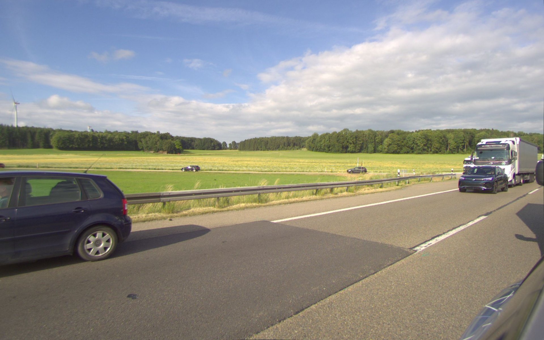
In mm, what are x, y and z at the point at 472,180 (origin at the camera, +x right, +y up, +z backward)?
(12370, -821, -17052)

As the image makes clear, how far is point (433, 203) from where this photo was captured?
11.9 meters

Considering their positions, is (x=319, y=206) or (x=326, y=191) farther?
(x=326, y=191)

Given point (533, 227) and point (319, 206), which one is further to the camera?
point (319, 206)

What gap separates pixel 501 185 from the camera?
55.9ft

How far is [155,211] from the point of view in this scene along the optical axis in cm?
887

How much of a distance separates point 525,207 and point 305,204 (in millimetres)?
8273

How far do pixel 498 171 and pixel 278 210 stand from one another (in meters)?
15.6

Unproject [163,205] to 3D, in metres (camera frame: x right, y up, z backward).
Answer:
(-3.34, -1.18, -8.94)

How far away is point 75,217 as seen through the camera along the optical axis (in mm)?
4316

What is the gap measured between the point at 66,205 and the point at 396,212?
908cm

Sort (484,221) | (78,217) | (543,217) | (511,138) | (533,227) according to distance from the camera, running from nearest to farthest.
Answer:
(78,217), (533,227), (484,221), (543,217), (511,138)

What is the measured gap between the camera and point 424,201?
41.6 feet

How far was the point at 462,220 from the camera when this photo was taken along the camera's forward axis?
7847 millimetres

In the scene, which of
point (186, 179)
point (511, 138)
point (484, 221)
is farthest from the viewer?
point (186, 179)

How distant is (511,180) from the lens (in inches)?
836

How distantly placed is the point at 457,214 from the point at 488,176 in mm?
10566

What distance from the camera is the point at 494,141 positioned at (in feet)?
73.5

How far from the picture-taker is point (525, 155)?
24.3 m

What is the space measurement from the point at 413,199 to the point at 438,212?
12.8 ft

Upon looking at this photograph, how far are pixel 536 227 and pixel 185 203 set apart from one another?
1214cm

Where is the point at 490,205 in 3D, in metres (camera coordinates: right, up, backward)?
(8.70, -1.47, -10.99)

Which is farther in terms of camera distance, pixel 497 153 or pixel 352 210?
pixel 497 153
